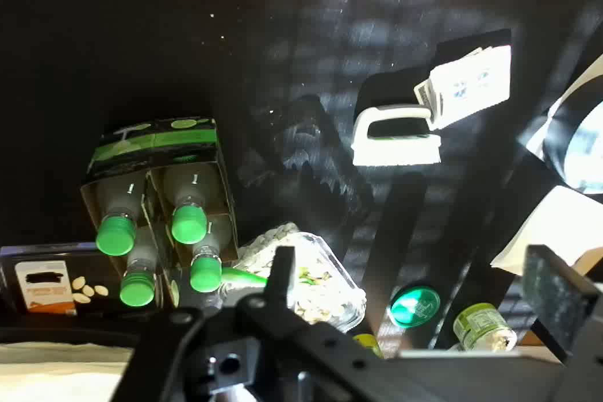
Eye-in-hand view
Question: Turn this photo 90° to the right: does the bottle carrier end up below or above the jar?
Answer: above

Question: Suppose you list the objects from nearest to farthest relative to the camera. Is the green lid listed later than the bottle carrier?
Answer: yes

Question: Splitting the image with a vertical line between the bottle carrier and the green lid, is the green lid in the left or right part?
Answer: right

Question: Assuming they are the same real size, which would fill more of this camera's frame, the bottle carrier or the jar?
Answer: the bottle carrier

